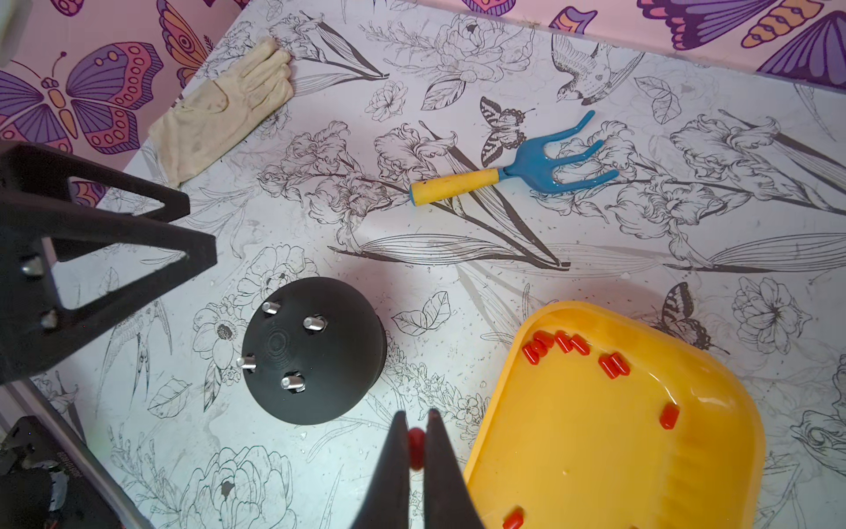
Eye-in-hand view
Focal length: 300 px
Aiming the end effector at the yellow tray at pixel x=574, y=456 requires, in the camera image, a move down.
The yellow tray is at a depth of 262 mm.
Compared with the fingertips, the yellow tray sits off to the side by 139 mm to the right.
